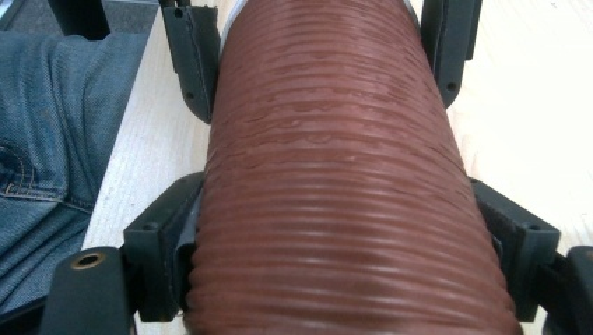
pixel (228, 101) depth value (centimetres) ... 8
depth of pixel (427, 124) (centimetres) ... 7
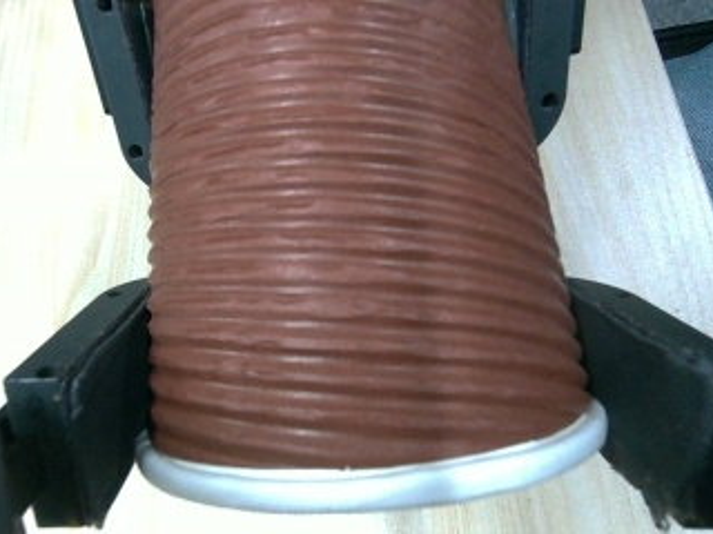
pixel (379, 210) depth value (centimetres) ... 6
depth of pixel (711, 274) (centimetres) ... 17
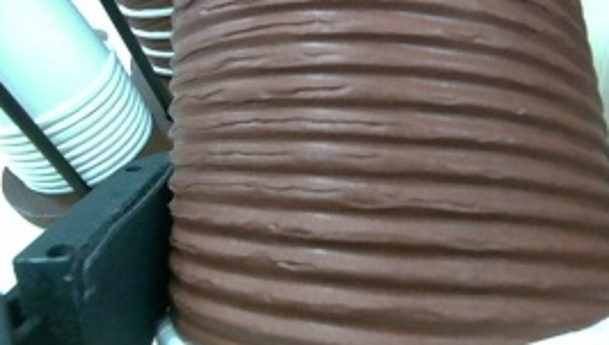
pixel (408, 113) depth value (centimetres) ... 6
depth of pixel (42, 135) (centimetres) ... 23
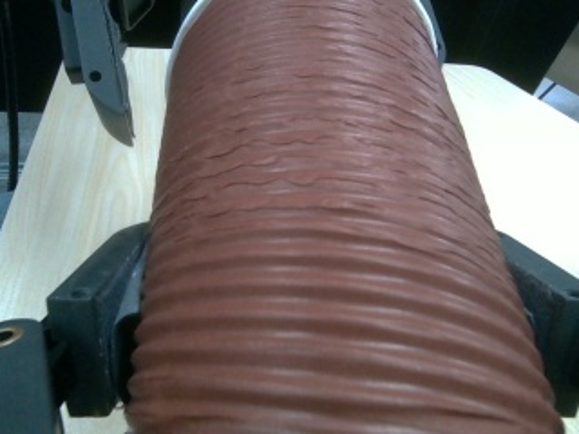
pixel (212, 252) depth value (centimetres) ... 5
depth of pixel (102, 165) (centimetres) ... 28
